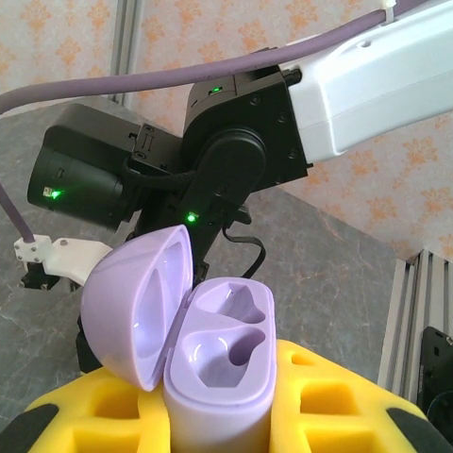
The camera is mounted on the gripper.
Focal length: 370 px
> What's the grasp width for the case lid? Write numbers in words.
Two centimetres.
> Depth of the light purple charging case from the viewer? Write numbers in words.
Eight centimetres.
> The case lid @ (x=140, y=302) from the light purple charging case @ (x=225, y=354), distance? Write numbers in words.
Two centimetres.
